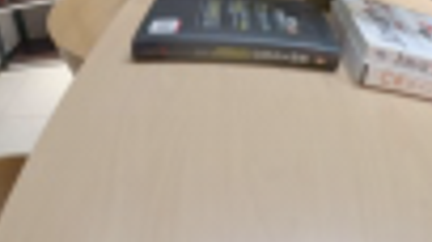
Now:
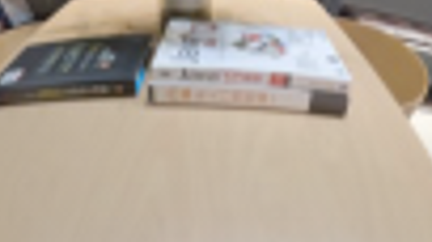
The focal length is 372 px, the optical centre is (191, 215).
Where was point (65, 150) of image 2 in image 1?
[292, 131]
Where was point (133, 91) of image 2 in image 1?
[335, 65]
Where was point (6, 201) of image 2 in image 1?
[242, 197]
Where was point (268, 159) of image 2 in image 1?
out of view
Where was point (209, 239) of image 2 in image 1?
out of view
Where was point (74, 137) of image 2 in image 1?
[292, 115]
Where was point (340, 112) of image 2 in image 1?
out of view
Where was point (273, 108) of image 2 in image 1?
out of view
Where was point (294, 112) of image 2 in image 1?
out of view
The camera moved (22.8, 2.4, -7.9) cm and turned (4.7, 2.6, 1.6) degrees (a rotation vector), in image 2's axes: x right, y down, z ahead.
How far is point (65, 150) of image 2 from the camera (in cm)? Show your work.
Match in image 1: (292, 131)
Lens distortion: too large to triangulate
Depth by eye ≈ 42.3 cm
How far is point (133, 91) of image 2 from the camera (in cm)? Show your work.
Match in image 1: (335, 65)
Lens distortion: too large to triangulate
Depth by eye ≈ 49.0 cm
